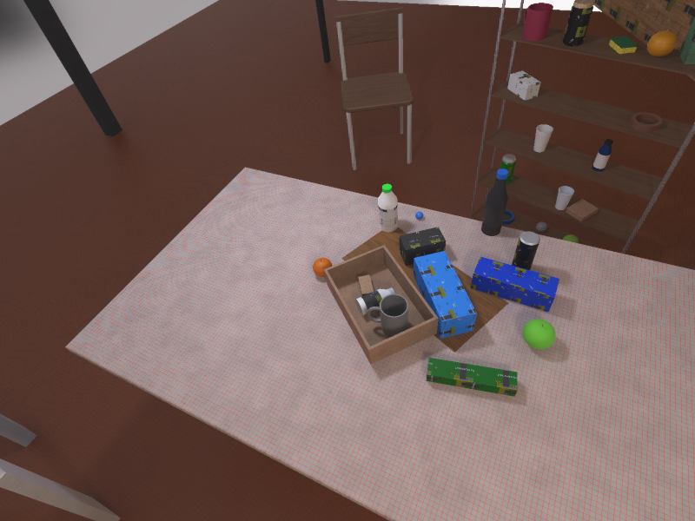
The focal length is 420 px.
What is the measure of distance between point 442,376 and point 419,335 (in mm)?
126

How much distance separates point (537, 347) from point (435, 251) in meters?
0.398

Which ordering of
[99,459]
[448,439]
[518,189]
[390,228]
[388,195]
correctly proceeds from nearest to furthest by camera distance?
[448,439], [388,195], [390,228], [99,459], [518,189]

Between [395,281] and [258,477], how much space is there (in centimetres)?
100.8

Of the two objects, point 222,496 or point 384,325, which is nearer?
point 384,325

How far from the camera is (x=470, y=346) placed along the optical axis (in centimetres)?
109.2

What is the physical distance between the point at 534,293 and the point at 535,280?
0.039 m

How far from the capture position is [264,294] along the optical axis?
4.208ft

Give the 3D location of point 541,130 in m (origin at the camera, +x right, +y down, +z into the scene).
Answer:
(0.918, -0.614, 1.969)

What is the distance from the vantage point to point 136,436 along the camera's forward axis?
1.802 metres

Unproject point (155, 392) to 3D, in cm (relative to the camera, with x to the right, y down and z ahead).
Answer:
(-50.7, 34.8, 110.3)

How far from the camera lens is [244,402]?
1057 mm

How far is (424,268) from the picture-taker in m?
1.172

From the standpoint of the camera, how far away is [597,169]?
6.084ft

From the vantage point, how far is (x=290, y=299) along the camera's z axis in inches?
49.63

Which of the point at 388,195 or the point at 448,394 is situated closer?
the point at 448,394

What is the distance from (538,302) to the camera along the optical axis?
3.690ft
